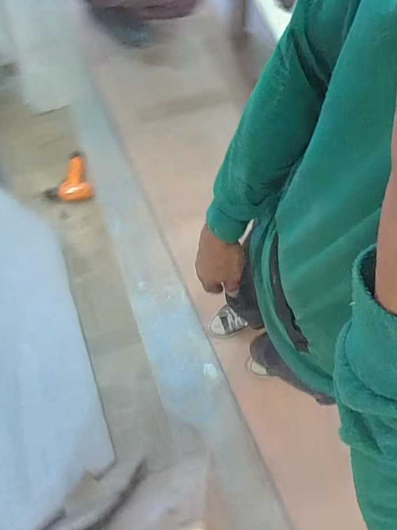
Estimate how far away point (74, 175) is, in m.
1.54
